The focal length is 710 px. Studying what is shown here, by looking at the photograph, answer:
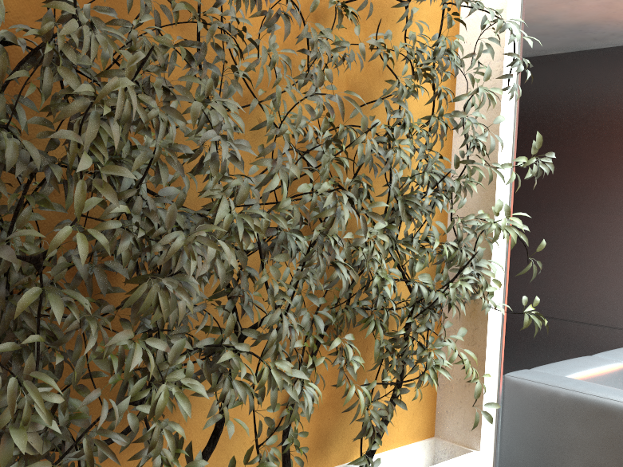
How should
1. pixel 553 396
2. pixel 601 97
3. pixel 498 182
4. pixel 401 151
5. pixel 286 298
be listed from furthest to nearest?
1. pixel 601 97
2. pixel 553 396
3. pixel 498 182
4. pixel 401 151
5. pixel 286 298

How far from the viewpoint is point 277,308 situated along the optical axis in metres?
2.16

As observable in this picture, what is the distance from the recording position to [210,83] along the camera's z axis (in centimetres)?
192

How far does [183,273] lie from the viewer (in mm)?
1878

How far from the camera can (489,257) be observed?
10.4ft

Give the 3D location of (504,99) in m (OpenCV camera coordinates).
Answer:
(0.87, -0.60, 3.14)

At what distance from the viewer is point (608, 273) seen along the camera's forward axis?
19.6 ft

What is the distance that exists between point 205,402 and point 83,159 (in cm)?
119

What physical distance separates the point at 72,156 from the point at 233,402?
878 mm

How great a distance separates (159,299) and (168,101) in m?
0.53

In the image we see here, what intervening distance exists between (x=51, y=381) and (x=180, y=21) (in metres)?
1.26

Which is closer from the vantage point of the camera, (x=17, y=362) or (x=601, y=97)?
(x=17, y=362)

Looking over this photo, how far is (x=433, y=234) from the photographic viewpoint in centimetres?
302

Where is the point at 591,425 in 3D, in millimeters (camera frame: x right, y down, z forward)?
(1289, 882, 3262)

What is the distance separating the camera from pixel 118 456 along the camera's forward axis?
2206mm

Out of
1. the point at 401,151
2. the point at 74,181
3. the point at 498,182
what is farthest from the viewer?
the point at 498,182

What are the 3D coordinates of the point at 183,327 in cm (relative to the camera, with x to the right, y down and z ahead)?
(-37, 27, 204)

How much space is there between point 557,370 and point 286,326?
2158 mm

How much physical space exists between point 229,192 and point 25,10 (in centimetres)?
74

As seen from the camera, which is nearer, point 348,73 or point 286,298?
point 286,298

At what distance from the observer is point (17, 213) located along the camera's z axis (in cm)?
171

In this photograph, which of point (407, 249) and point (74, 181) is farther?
point (407, 249)

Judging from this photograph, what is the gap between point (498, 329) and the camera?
3223mm
